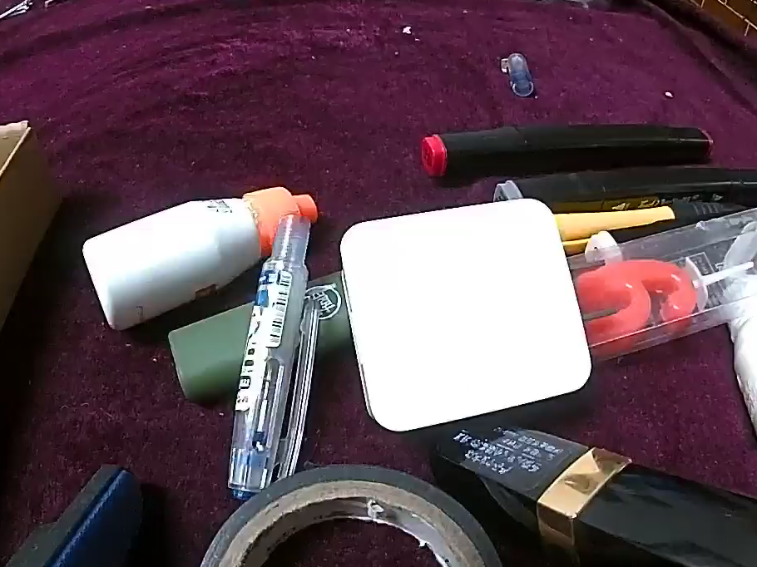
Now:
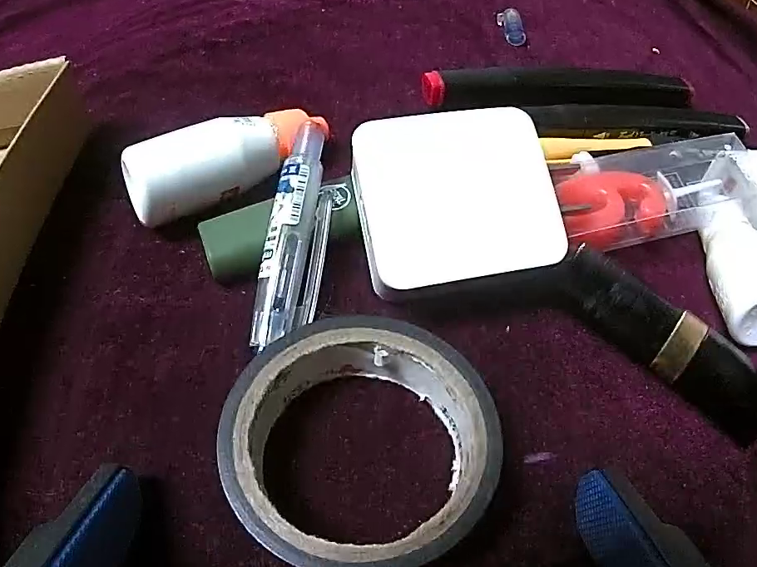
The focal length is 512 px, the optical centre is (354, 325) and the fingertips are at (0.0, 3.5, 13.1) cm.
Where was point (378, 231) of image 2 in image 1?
[370, 366]
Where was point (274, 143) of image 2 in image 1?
[254, 233]
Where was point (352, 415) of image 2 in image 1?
[344, 559]
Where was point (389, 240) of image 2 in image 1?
[383, 375]
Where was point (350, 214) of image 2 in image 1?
[341, 323]
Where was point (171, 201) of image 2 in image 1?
[140, 302]
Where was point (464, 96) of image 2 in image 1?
[469, 165]
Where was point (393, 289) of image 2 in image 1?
[389, 430]
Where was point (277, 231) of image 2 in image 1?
[255, 355]
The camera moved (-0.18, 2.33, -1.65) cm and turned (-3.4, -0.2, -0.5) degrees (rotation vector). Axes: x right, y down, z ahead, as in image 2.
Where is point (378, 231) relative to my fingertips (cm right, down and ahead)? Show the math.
In image 1: (370, 366)
Lens distortion: small
With the camera's turn undone = (370, 366) rotated by (3.4, 0.2, 0.5) degrees = (372, 336)
Disparity in y = 336 − 231 = 105 px
Pixels from centre = 336 − 325 = 11 px
Depth = (focal length × move down − pixels from centre × move ahead) ÷ disparity = (512 × 2.33 − 11 × (-1.65)) ÷ 105 = (1192.96 − (-18.15)) ÷ 105 = 1211.11 ÷ 105 = 11.5 cm
Right of the camera = (x − centre x) × depth ÷ focal length = (378 − 354) × 11.5 ÷ 512 = 0.5 cm
Down from the camera = (y − centre y) × depth ÷ focal length = (231 − 325) × 11.5 ÷ 512 = -2.1 cm
Offset = (right, down, depth) − fingertips = (0.5, -2.1, 11.5) − (0.0, 3.5, 13.1) = (0.5, -5.6, -1.6) cm
Is that point where the fingertips would close? no
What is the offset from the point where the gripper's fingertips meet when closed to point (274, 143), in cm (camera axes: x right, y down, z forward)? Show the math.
In image 1: (254, 233)
Lens distortion: too large to triangulate
Estimated depth ≈ 15.3 cm
Right of the camera ≈ -2.5 cm
Down from the camera ≈ -5.8 cm
Offset = (right, down, depth) − fingertips = (-2.5, -5.8, 15.3) − (0.0, 3.5, 13.1) = (-2.5, -9.3, 2.2) cm
Is that point where the fingertips would close? no
